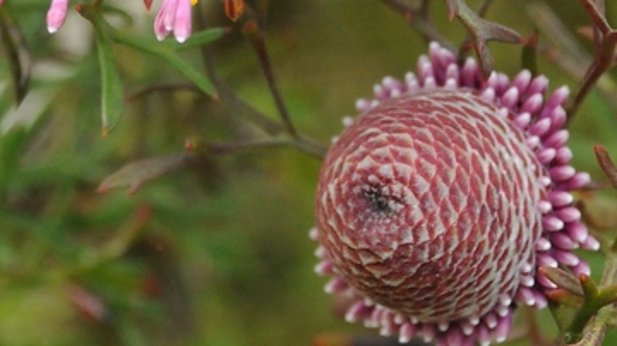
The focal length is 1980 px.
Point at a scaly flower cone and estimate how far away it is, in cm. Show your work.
Position in the image: (451, 204)
Edges: (396, 334), (503, 77)
Size in pixels = sqrt((503 - 396)^2 + (334 - 77)^2) = 278 px
Real size ≈ 2.2 cm
Depth = focal length * real size / size in pixels = 1980 * 2.2 / 278 = 15.7 cm
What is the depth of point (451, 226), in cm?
14.8
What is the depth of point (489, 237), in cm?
15.1
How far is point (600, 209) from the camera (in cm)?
17.0
